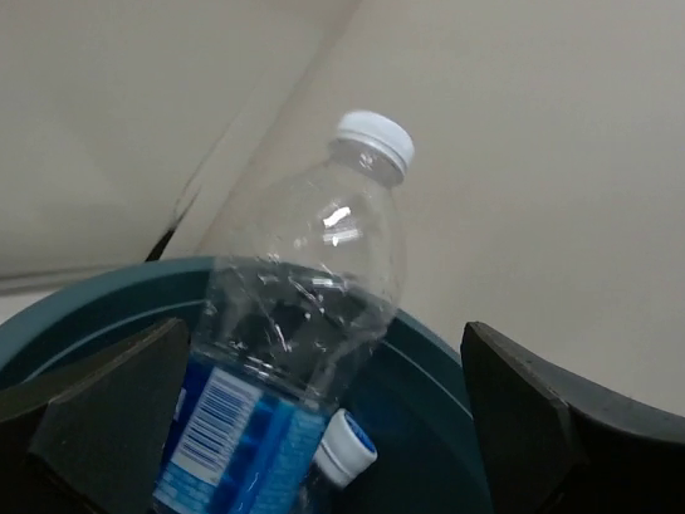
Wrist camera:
[request] Compute the depth of point 50,206 in camera coordinates. Roughly is fine.
[reply] About 43 cm.
[request] Measure the straight-line distance from point 239,29 to point 301,18. Roughly is fine.
[reply] About 7 cm.
[request] distance point 50,206 and point 136,111
Roughly is fine.
[reply] About 11 cm.
[request] From the camera's point of view, is point 177,169 more than 120 cm away?
[reply] No.
[request] the depth at point 301,18? Roughly is fine.
[reply] About 47 cm.
